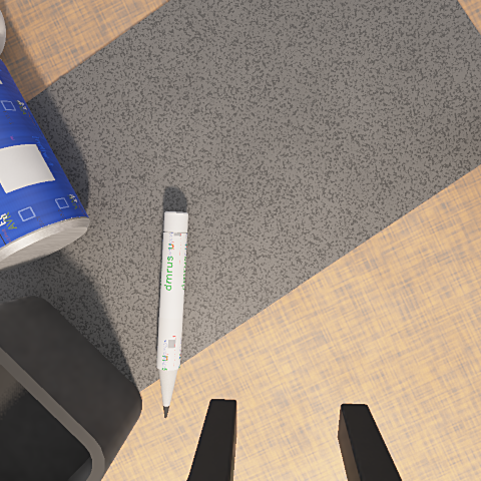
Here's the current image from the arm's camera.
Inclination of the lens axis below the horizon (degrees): 87
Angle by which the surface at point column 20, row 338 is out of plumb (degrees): 0
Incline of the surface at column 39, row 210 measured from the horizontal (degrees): 39
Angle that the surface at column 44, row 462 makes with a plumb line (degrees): 90
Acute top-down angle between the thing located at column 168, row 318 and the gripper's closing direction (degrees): 88
